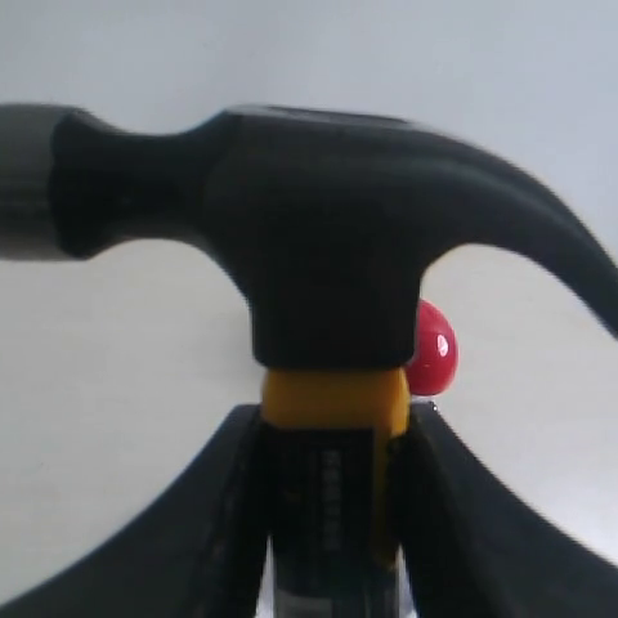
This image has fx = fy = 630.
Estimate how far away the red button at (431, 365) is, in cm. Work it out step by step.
Actual size: about 6.8 cm
Endpoints: (426, 395), (442, 313)
Size in pixels = sqrt((442 - 426)^2 + (395 - 313)^2) = 84 px
Depth = focal length * actual size / size in pixels = 630 * 6.8 / 84 = 51.0 cm
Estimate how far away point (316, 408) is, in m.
0.095
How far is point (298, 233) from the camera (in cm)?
8.7
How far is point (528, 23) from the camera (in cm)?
54.1
